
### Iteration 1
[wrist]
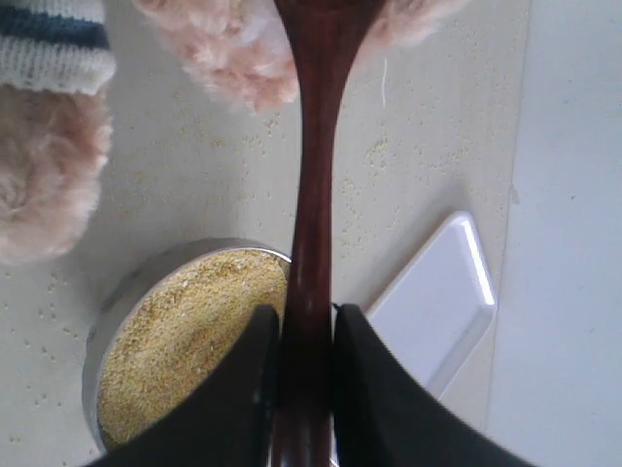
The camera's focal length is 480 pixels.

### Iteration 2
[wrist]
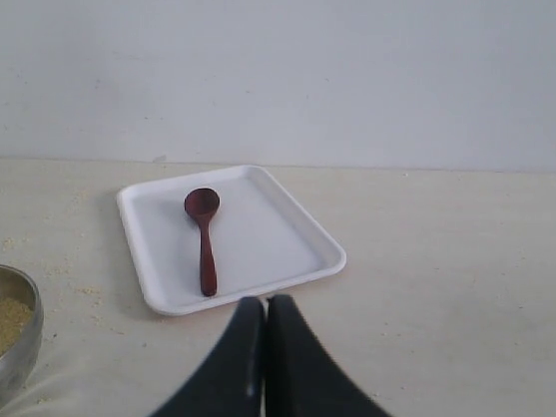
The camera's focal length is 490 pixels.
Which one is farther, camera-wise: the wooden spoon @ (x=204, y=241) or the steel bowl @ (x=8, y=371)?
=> The wooden spoon
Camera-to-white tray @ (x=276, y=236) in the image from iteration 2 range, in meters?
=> 0.534 m
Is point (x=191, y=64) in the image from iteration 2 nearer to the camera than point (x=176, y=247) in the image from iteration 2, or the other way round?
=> Point (x=176, y=247) in the image from iteration 2
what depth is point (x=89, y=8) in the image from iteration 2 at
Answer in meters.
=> 0.603 m
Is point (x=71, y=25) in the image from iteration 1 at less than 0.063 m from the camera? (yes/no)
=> No
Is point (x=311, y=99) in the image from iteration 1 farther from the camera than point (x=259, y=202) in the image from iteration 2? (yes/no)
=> No
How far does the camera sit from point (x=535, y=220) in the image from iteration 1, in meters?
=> 0.541 m
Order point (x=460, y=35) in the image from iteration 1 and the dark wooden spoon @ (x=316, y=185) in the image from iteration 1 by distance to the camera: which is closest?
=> The dark wooden spoon @ (x=316, y=185) in the image from iteration 1
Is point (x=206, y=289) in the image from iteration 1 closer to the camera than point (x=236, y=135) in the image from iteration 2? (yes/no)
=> Yes
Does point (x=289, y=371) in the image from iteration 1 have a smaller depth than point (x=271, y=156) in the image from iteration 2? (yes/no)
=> Yes
